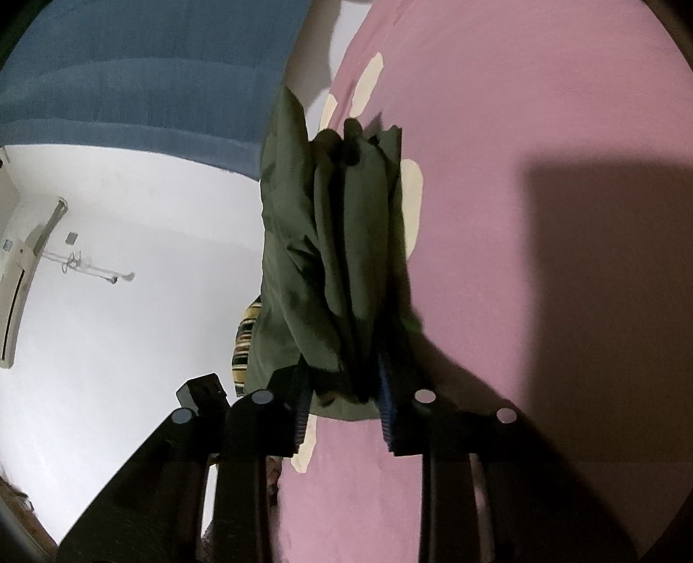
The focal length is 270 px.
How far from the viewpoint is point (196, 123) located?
0.58m

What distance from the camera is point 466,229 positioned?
109 mm

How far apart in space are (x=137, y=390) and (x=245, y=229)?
101.6 centimetres

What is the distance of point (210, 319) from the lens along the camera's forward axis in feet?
4.21

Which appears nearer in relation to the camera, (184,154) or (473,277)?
(473,277)

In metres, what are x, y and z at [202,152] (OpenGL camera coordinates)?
(-0.443, 0.394, -0.682)

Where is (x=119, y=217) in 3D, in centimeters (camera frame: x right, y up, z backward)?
(-128.3, 35.8, -110.3)

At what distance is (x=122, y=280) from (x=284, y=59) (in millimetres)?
1335

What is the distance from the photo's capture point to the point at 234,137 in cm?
64.8

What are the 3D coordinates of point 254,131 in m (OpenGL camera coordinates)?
(-0.258, 0.416, -0.645)

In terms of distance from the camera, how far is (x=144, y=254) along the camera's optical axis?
1.19 meters

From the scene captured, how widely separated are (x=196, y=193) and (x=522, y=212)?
1.23m

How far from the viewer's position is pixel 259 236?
4.337 ft

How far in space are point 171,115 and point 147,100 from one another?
0.324ft

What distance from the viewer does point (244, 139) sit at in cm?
66.2

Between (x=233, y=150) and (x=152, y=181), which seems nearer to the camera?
(x=233, y=150)

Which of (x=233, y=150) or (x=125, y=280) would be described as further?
(x=125, y=280)

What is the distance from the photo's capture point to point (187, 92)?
0.49 metres

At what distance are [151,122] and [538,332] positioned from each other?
929mm

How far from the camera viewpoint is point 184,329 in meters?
1.21

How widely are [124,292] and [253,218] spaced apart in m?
0.83

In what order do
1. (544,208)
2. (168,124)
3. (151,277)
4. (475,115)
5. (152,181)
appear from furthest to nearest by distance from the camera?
(151,277) → (152,181) → (168,124) → (475,115) → (544,208)

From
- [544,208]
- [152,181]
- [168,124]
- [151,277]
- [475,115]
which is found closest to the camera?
[544,208]
